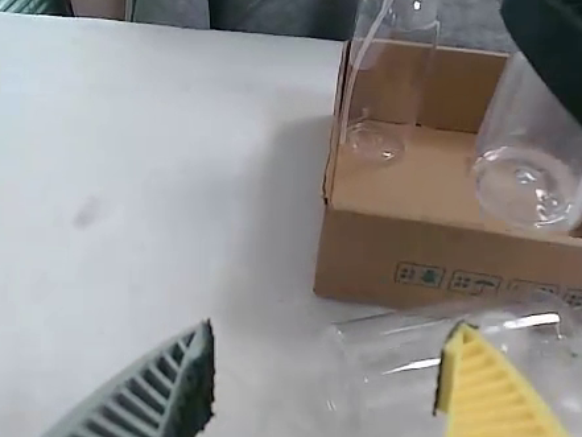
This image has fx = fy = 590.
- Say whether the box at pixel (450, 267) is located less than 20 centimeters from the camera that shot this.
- no
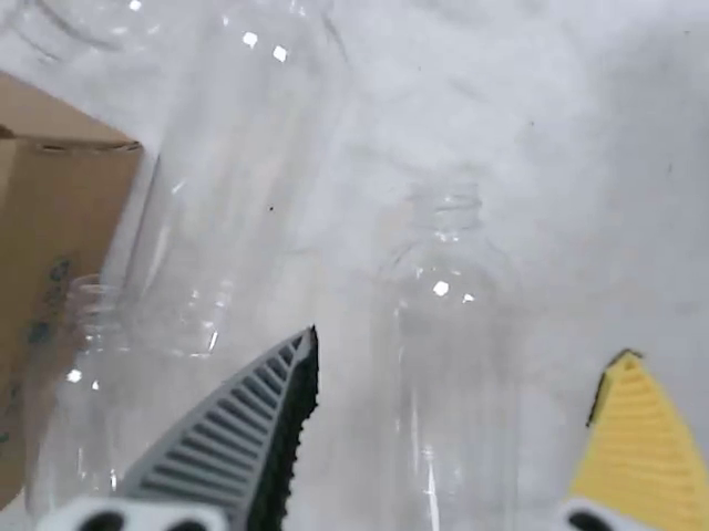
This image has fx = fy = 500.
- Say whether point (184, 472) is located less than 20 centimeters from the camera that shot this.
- yes
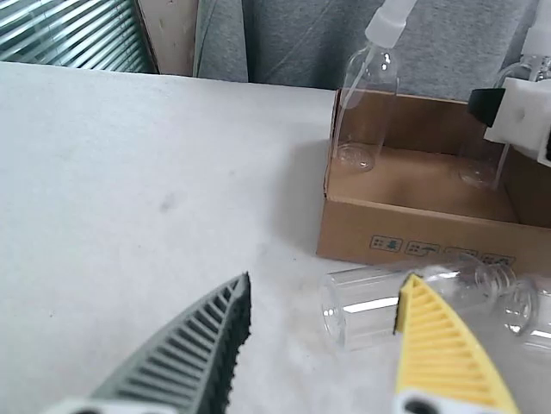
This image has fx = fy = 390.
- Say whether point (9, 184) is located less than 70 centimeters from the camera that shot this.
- yes
